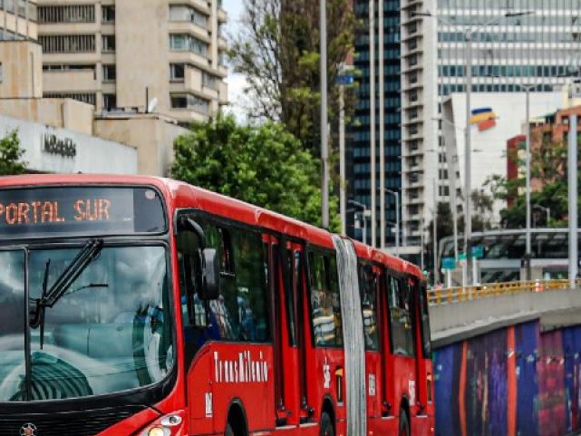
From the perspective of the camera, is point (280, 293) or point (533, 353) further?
point (533, 353)

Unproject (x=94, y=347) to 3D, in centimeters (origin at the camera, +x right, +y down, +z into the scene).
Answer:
(-158, 105, 1512)

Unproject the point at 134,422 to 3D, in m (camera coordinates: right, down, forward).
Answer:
(-1.25, 1.65, 15.06)

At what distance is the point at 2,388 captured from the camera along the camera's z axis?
49.8ft

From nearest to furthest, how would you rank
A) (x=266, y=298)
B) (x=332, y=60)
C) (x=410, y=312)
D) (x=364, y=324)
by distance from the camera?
(x=266, y=298)
(x=364, y=324)
(x=410, y=312)
(x=332, y=60)

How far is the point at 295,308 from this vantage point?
19.8 meters

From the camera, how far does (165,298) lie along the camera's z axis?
15301 mm

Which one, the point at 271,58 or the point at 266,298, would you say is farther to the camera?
the point at 271,58

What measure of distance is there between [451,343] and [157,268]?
132 ft

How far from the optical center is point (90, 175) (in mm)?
15896

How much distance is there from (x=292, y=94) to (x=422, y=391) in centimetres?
3424

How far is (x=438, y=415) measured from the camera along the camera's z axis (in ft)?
171

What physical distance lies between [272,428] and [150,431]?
352 centimetres

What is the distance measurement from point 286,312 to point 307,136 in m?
45.3

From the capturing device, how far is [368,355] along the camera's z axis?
24.5m

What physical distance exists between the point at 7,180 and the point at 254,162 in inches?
2512

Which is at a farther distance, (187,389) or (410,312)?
(410,312)

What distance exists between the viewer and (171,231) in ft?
50.7

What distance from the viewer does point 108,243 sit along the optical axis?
1546 cm

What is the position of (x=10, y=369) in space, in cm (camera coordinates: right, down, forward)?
(-226, 122, 1515)

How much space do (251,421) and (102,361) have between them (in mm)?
2802

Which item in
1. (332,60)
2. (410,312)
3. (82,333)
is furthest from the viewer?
(332,60)

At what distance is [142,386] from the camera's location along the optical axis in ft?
49.5
